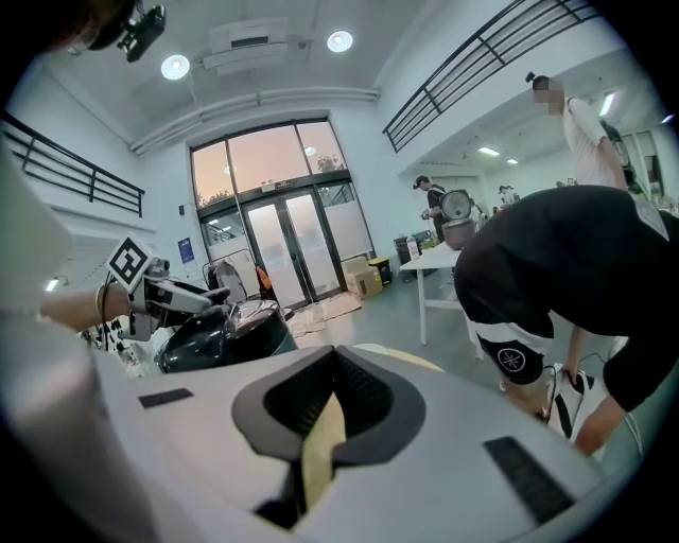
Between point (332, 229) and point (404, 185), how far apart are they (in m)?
2.17

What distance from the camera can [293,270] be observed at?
325.6cm

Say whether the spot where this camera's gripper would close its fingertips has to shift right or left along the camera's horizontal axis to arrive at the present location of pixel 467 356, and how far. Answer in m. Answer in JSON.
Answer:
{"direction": "right", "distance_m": 0.944}

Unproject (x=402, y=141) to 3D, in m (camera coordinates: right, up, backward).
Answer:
(1.529, 3.007, -3.067)

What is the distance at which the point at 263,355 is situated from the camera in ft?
0.64

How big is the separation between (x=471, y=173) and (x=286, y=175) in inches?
246.74

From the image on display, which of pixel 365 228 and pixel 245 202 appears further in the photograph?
pixel 365 228

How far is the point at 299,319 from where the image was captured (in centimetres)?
272.3

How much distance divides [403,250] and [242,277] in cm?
312.9

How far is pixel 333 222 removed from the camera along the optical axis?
11.251 feet

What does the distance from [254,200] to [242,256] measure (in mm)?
1174

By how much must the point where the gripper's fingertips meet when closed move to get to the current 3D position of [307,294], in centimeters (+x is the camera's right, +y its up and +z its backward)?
(-65.4, -50.6, -323.6)

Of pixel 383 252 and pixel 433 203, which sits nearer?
pixel 433 203

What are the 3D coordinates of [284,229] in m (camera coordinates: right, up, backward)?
(-1.100, 0.795, -3.165)

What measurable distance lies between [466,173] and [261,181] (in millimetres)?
6446

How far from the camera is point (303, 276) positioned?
3303 mm

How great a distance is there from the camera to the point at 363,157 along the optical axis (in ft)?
10.72

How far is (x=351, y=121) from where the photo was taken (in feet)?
10.29

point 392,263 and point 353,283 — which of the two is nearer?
point 353,283

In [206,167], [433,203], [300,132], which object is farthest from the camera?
[300,132]

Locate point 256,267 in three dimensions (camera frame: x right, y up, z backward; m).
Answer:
(-1.454, 0.005, -2.661)

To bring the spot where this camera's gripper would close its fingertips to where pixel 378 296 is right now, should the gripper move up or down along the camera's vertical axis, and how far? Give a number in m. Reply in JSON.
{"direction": "down", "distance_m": 0.438}

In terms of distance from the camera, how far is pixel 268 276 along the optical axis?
10.309 feet

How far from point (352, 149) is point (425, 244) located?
10.812 feet

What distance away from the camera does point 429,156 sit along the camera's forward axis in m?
2.83

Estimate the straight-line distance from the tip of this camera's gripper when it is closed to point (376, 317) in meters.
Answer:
2.08

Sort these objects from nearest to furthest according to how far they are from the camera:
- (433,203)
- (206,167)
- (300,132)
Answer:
(433,203)
(206,167)
(300,132)
